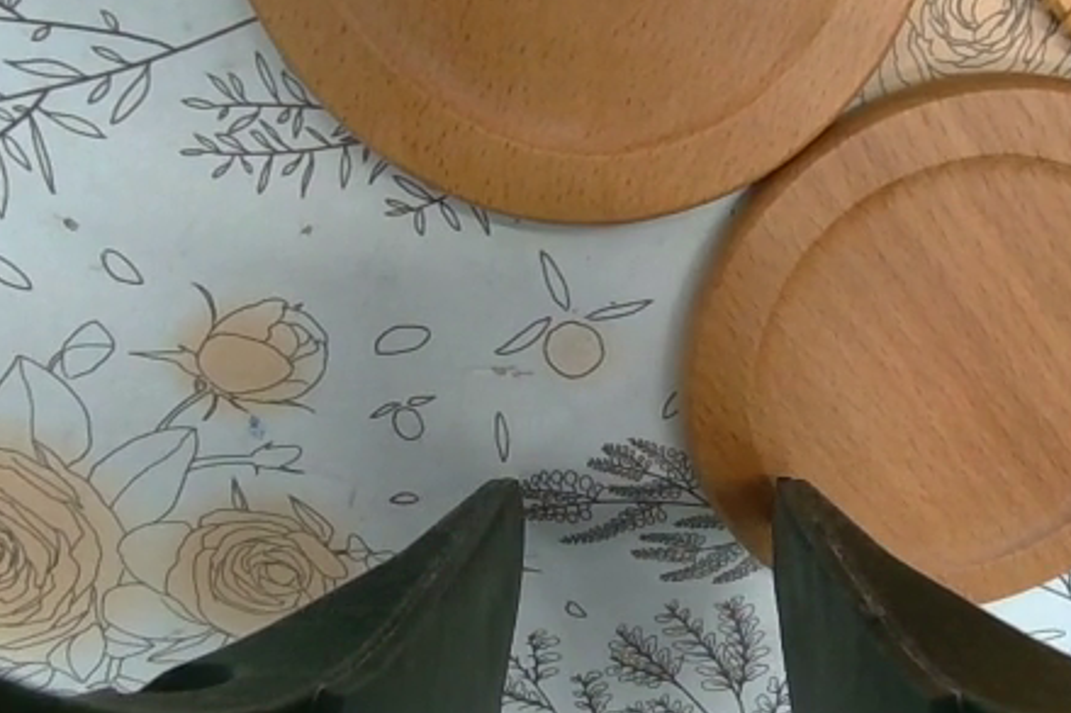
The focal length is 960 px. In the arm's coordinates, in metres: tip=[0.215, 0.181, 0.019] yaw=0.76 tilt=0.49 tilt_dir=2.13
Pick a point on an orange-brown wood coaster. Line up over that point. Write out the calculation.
Orange-brown wood coaster: pixel (972, 319)
Going straight down, the gripper lands at: (642, 478)
Gap right in the picture ≈ 0.050 m
Gap up in the picture ≈ 0.027 m
Picture right, in the arm's axes = (cos(yaw), sin(yaw)) = (cos(0.76), sin(0.76)) = (0.725, 0.689)
Picture up, in the arm's axes = (-sin(yaw), cos(yaw)) = (-0.689, 0.725)
Move = gap right * picture right + gap up * picture up = 0.050 * (0.725, 0.689) + 0.027 * (-0.689, 0.725) = (0.018, 0.054) m
New position = tip + move = (0.215, 0.181) + (0.018, 0.054) = (0.233, 0.235) m
Length of the move = sqrt(0.018^2 + 0.054^2) = 0.057 m
Lined up before moving (within 0.02 m)? 0.057 >= 0.02, so no
